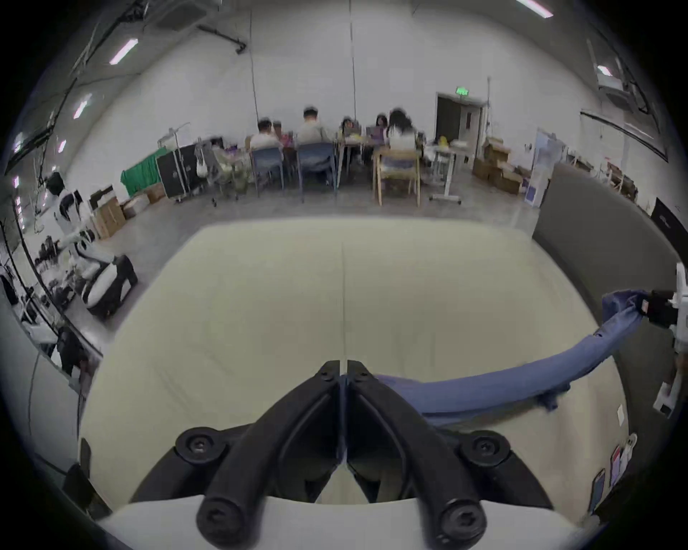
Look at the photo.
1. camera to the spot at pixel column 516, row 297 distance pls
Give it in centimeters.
approx. 54 cm
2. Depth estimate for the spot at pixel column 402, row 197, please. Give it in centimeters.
approx. 266 cm
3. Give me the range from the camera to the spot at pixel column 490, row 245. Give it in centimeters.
approx. 78 cm
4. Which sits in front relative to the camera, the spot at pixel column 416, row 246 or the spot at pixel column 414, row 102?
the spot at pixel column 416, row 246
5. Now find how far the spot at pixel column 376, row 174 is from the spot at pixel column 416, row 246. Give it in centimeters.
approx. 208 cm
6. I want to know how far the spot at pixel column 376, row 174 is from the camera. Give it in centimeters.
approx. 246 cm
